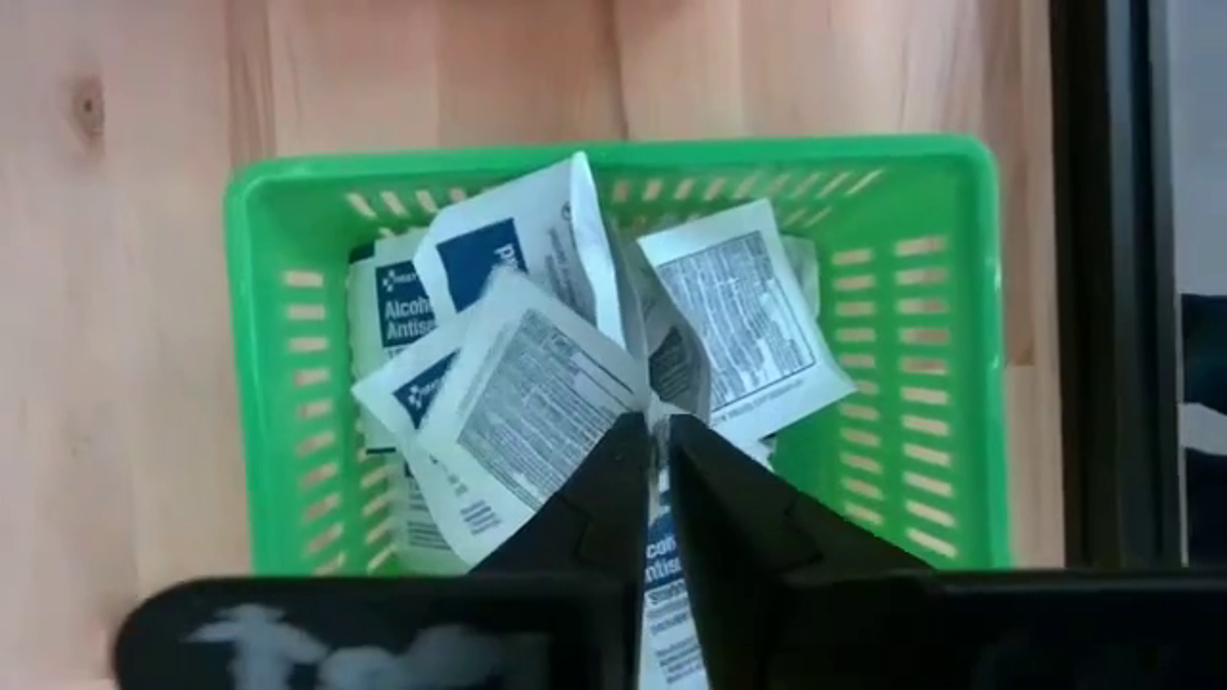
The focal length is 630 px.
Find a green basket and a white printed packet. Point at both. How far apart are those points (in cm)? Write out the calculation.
Green basket: at (888, 198), depth ≈ 14.5 cm
White printed packet: at (717, 257), depth ≈ 13.4 cm
Difference in the image plane ≈ 4.5 cm
Depth difference = 14.5 − 13.4 = 1.1 cm
Straight-line distance = √(difference in the image plane² + depth difference²) = √(4.5² + 1.1²) = 4.6 cm
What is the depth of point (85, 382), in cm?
16.6
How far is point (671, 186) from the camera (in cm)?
13.2
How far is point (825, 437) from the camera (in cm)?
18.0
